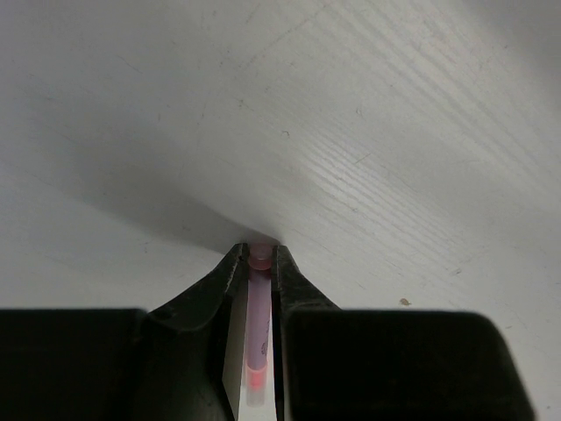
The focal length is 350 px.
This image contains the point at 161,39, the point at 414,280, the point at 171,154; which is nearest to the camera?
the point at 161,39

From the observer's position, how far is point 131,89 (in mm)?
105

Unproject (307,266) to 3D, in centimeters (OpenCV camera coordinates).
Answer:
(1.5, 2.3, 15.4)

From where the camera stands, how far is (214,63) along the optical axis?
0.337 ft

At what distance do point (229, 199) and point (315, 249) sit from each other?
0.044m

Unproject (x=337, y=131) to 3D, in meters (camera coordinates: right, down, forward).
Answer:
(0.022, -0.028, 0.118)

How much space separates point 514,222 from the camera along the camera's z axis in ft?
0.484

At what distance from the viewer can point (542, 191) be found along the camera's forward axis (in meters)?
0.139

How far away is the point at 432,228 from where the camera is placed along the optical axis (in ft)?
0.480

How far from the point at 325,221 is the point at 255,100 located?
0.056m

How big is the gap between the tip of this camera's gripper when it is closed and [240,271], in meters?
0.038

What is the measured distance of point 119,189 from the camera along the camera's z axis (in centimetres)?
12.5

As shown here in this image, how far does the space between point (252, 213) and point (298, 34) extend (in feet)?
0.213

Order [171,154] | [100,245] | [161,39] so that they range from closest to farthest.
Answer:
[161,39] < [171,154] < [100,245]

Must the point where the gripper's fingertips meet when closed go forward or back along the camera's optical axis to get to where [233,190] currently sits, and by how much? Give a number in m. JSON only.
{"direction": "back", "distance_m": 0.021}

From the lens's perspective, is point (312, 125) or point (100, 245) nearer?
point (312, 125)

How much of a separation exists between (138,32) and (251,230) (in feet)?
0.256

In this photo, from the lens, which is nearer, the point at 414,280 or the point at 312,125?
the point at 312,125

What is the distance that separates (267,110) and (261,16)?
0.027m

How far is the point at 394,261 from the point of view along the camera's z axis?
15.6 centimetres

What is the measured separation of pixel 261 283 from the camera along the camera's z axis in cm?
15.1

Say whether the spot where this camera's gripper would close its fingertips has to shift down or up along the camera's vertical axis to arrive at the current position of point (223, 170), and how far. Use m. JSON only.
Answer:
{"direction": "up", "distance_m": 0.032}

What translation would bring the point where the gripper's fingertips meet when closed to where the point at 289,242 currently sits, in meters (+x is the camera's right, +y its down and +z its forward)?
(0.012, -0.005, -0.004)

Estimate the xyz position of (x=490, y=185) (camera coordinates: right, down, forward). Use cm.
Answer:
(8.6, -1.1, 13.5)

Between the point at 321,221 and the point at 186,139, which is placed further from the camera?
the point at 321,221

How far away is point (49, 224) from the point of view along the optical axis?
0.132 meters
